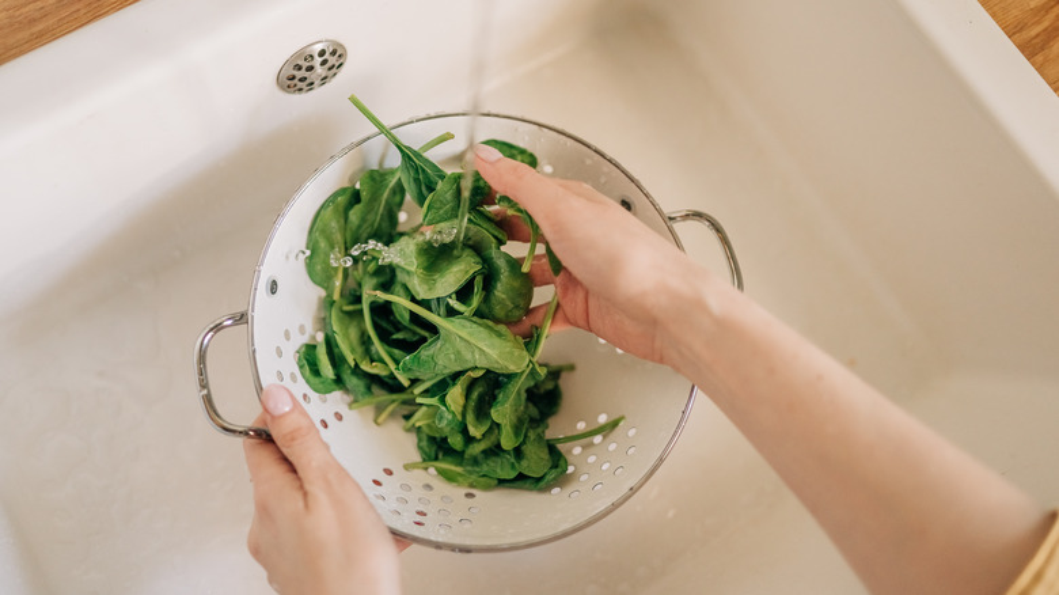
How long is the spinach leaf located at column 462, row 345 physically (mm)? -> 93mm
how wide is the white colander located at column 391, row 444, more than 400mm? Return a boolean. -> false
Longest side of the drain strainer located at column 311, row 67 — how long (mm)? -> 47mm
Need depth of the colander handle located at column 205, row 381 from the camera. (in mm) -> 560mm
